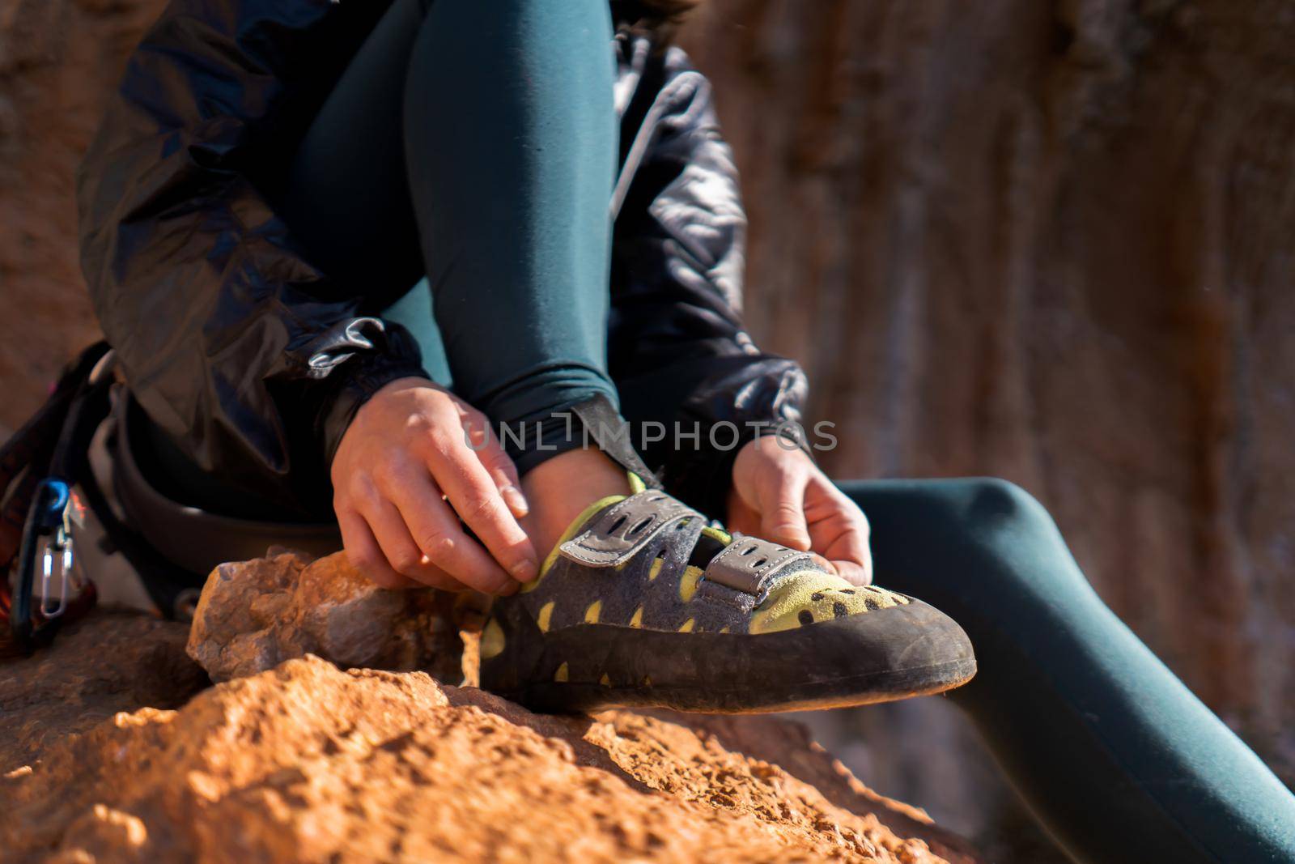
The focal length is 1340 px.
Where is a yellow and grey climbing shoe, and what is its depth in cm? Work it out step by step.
Location: (706, 622)
Opposite edges: (496, 606), (970, 645)
Span in pixels = sqrt((970 - 496)^2 + (645 - 606)^2) = 476 px
Real span ≈ 23.5 cm
Distance from the camera = focal length * real span / span in pixels = 1340 * 23.5 / 476 = 66.2 cm
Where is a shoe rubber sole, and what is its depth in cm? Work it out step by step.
Location: (731, 666)
Opposite edges: (482, 670), (971, 658)
Span in pixels = sqrt((971 - 482)^2 + (670 - 658)^2) = 489 px
Real span ≈ 23.3 cm
Distance from the camera = focal length * real span / span in pixels = 1340 * 23.3 / 489 = 63.8 cm
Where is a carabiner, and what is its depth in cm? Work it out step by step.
Location: (64, 572)
Opposite edges: (51, 617), (65, 520)
Span in pixels = sqrt((65 - 51)^2 + (617 - 520)^2) = 98 px
Real span ≈ 6.2 cm
Distance from the camera = focal length * real span / span in pixels = 1340 * 6.2 / 98 = 84.8 cm
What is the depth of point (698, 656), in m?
0.650
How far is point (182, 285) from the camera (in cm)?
78.1
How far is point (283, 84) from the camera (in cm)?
84.8
